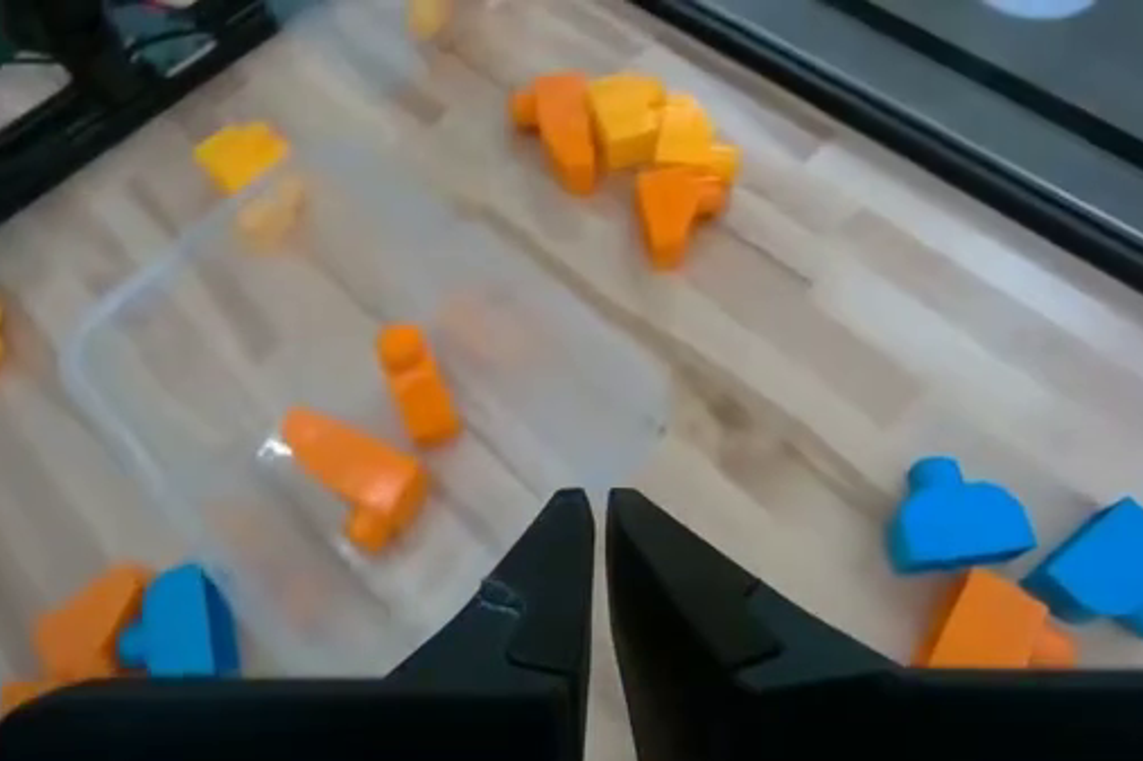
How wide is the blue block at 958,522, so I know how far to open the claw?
Looks like 6.5cm.
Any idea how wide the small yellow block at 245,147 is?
Around 6.0cm across.
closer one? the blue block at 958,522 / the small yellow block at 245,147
The blue block is nearer the lens.
